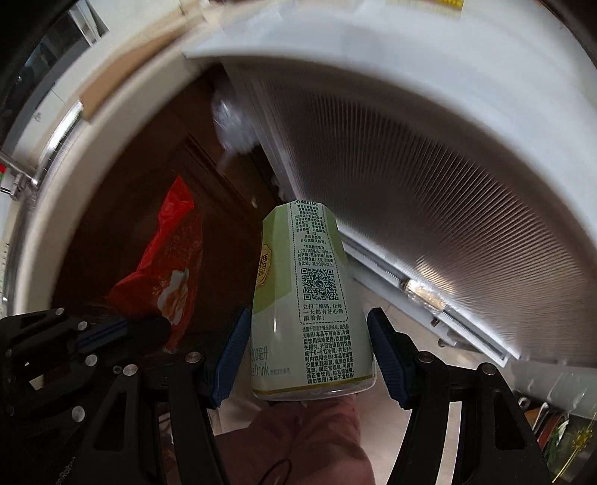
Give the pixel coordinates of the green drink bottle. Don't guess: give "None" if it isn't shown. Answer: <313, 298>
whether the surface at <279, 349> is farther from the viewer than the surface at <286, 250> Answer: No
